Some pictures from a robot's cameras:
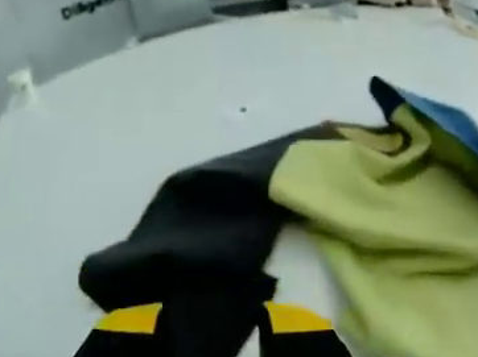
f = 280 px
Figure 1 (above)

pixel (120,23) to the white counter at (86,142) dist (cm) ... 223
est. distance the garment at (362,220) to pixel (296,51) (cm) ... 45
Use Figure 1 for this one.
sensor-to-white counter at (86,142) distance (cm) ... 36
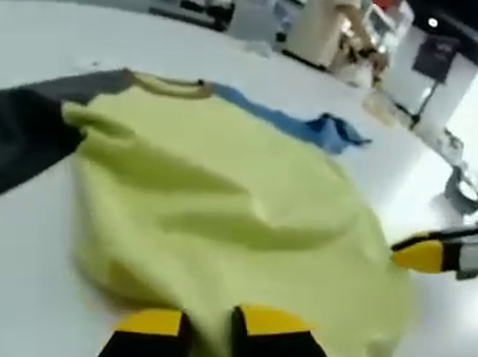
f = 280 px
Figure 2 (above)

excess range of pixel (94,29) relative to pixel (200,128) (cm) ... 18
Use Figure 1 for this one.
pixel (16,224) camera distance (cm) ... 25
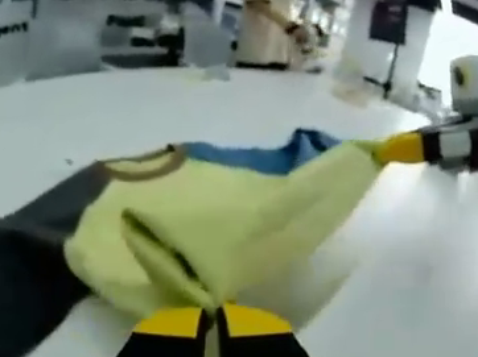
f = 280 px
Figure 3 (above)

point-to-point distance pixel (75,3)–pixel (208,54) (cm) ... 132
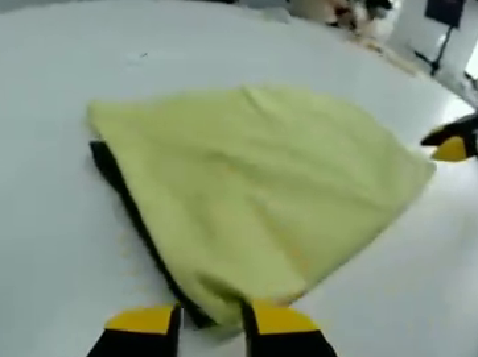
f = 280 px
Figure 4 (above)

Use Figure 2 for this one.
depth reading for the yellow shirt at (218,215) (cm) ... 18
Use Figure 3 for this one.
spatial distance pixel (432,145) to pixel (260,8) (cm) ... 136
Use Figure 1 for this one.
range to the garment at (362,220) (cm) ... 19
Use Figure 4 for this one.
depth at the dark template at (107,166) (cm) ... 19
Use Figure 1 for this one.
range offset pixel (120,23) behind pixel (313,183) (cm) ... 179
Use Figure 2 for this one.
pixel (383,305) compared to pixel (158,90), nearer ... pixel (383,305)
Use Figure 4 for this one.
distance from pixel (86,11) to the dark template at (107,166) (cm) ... 65
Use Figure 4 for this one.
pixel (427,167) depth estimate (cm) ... 35
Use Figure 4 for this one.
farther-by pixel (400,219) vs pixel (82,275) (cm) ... 12
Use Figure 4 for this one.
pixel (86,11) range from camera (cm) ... 56
